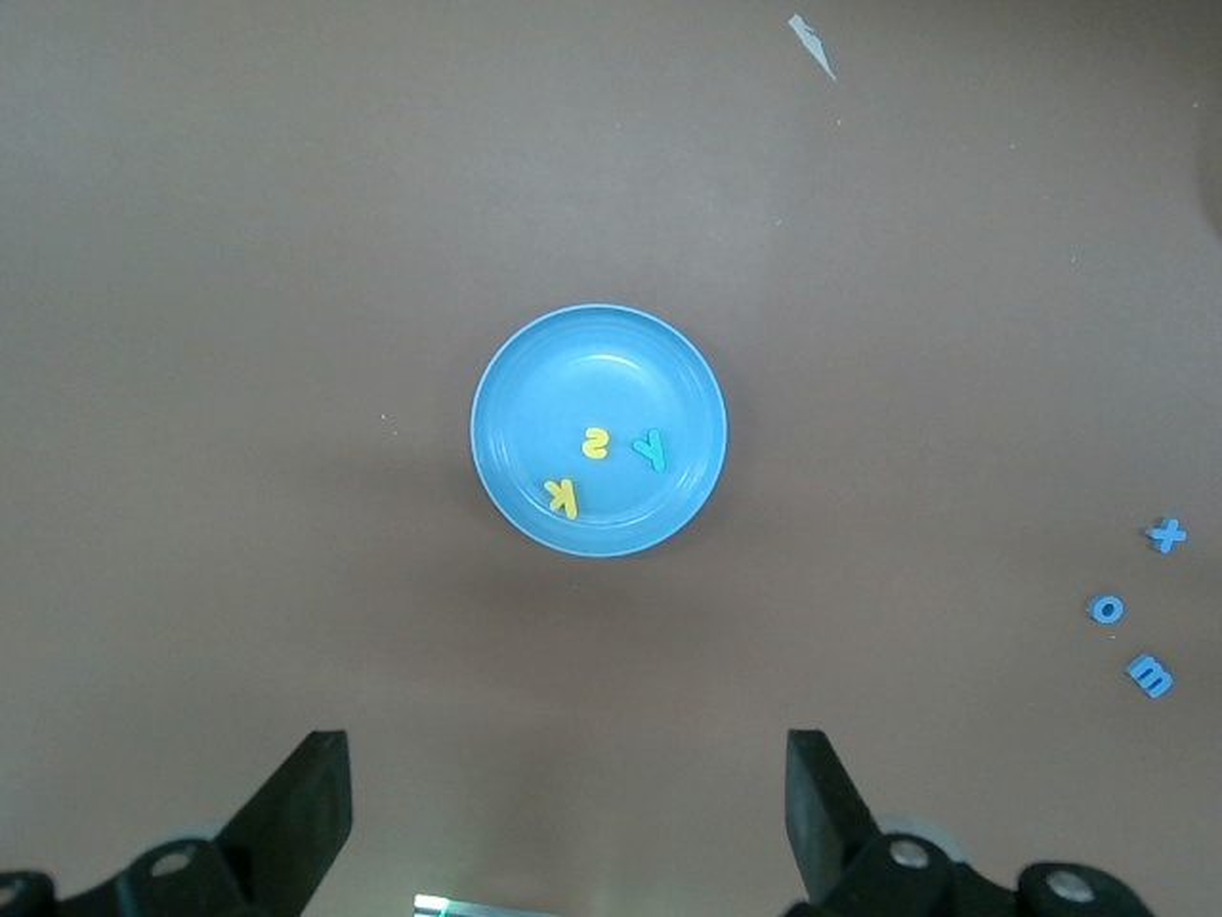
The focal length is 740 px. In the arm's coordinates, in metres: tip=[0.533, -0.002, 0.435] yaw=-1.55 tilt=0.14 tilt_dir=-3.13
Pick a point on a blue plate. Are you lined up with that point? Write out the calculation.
Blue plate: at (600, 409)
Going straight down, the gripper lands at: (603, 423)
Offset right in the picture ≈ -0.003 m
Offset up in the picture ≈ 0.011 m
Picture right, in the arm's axes = (cos(yaw), sin(yaw)) = (cos(-1.55), sin(-1.55)) = (0.021, -1.000)
Picture up, in the arm's axes = (-sin(yaw), cos(yaw)) = (1.000, 0.021)
Move = offset right * picture right + offset up * picture up = -0.003 * (0.021, -1.000) + 0.011 * (1.000, 0.021) = (0.011, 0.003) m
Goal = tip + move = (0.533, -0.002) + (0.011, 0.003) = (0.544, 0.001) m
Length of the move = sqrt(0.011^2 + 0.003^2) = 0.011 m
Lined up (within 0.02 m)? 0.011 < 0.02, so yes
